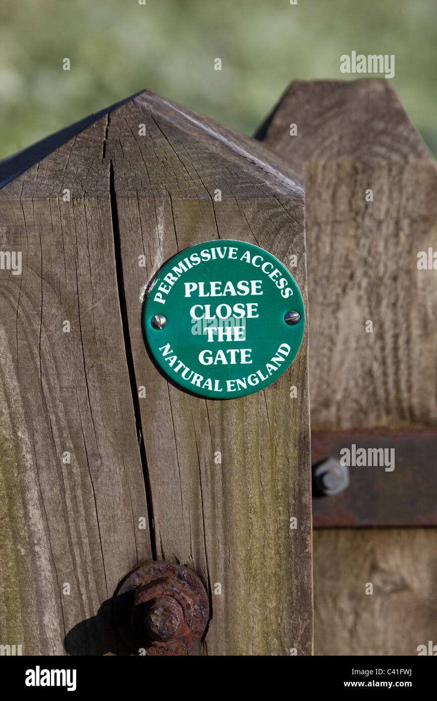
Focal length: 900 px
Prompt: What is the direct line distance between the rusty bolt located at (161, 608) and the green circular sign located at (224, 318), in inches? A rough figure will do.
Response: Best guess: 5 inches.

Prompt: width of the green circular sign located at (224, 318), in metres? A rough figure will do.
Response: Something like 0.07 metres.

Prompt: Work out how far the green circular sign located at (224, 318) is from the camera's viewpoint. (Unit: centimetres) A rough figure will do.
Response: 42 centimetres.

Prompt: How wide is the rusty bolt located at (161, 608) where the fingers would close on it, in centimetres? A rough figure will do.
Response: I'd say 4 centimetres.

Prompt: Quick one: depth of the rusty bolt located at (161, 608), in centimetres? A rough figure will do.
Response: Its depth is about 41 centimetres.

